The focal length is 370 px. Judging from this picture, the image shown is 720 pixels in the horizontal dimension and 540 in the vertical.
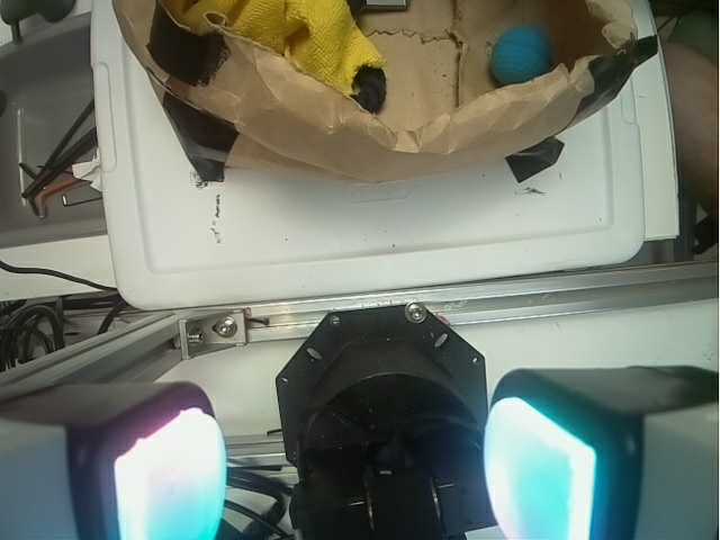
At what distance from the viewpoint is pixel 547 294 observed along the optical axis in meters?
0.256

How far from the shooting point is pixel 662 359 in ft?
0.842

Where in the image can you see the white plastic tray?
[371, 242]

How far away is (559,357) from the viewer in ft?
0.839

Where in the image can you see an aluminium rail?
[295, 318]
